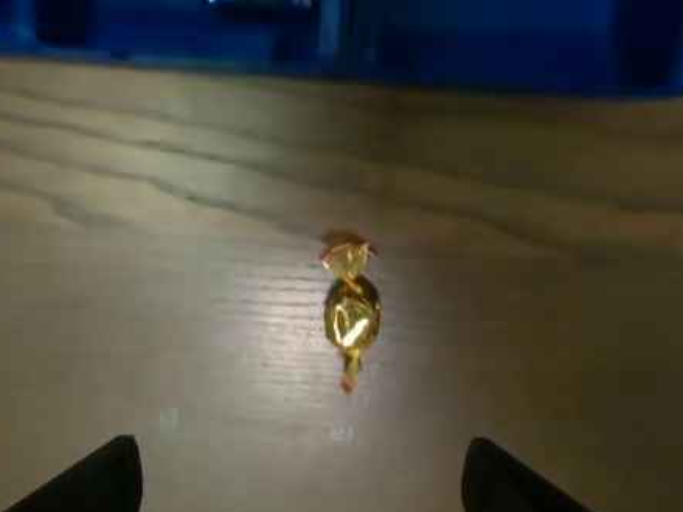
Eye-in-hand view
1. What forward advance puts the fingertips level with the gold-wrapped candy?
9.4 cm
2. Camera view: the gold-wrapped candy left or right of the gripper?
Right
